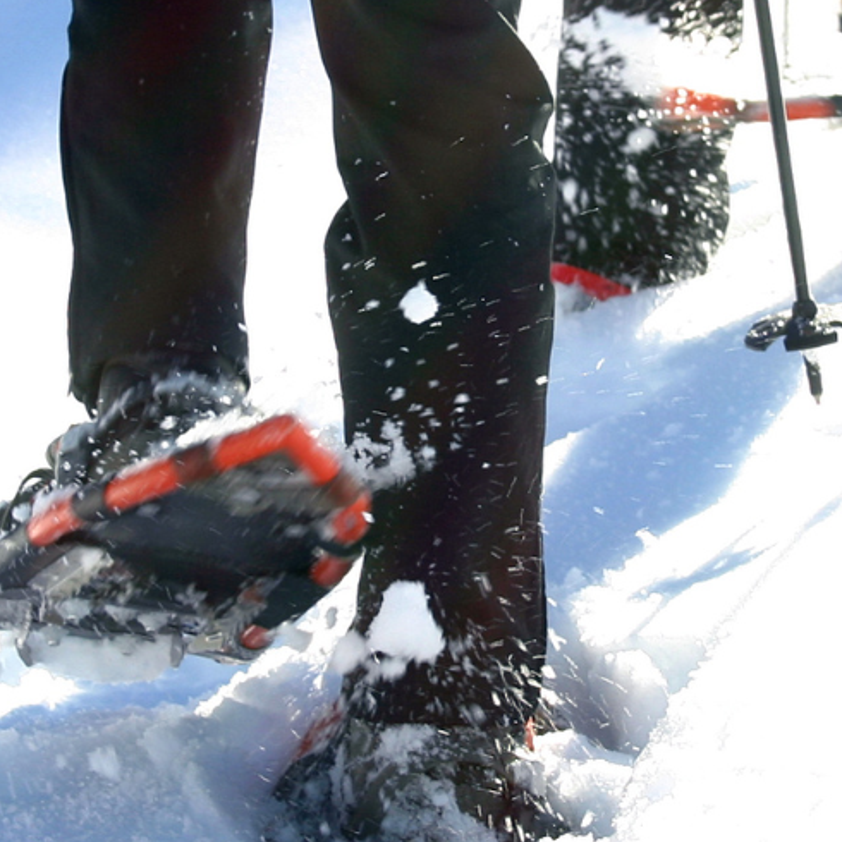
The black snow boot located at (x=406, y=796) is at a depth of 1584 mm.
